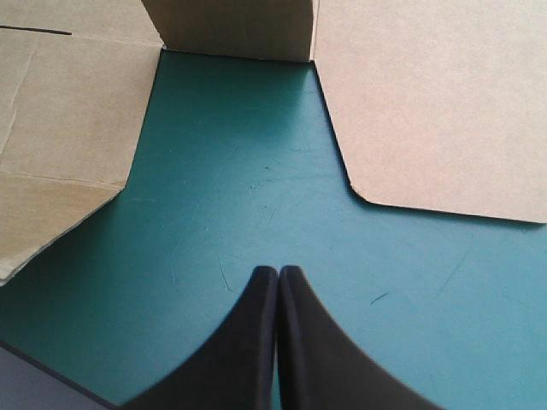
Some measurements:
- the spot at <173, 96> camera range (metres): 0.266
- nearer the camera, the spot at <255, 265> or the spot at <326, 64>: spot at <255, 265>
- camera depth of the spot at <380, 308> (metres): 0.222
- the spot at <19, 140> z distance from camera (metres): 0.249
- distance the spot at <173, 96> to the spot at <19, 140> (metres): 0.093
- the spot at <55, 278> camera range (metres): 0.220
